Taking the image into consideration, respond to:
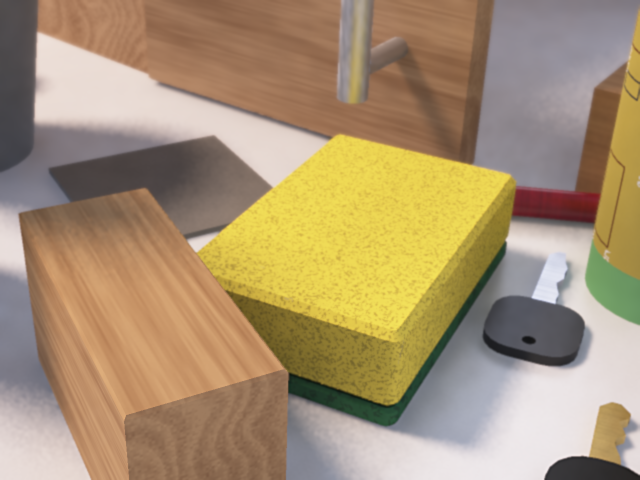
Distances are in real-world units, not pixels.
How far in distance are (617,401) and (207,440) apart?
0.401 feet

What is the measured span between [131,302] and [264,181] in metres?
0.153

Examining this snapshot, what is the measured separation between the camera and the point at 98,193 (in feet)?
1.131

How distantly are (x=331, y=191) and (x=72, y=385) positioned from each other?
10.4cm

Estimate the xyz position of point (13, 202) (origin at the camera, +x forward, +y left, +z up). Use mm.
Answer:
(342, 107, 13)

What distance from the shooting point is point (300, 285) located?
24.9cm

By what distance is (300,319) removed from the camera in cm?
24.3

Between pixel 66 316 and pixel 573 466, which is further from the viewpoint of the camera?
pixel 573 466

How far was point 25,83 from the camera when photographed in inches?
13.93

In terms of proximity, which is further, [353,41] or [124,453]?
[353,41]

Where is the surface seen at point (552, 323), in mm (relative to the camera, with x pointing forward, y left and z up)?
(283, -67, -24)

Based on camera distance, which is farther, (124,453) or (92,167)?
(92,167)

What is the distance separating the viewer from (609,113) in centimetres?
34.2

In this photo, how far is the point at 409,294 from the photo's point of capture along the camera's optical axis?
0.247 m

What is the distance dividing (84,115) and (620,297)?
231 millimetres

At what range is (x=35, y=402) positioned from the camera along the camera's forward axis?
251 millimetres

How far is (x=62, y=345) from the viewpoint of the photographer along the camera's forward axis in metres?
0.223
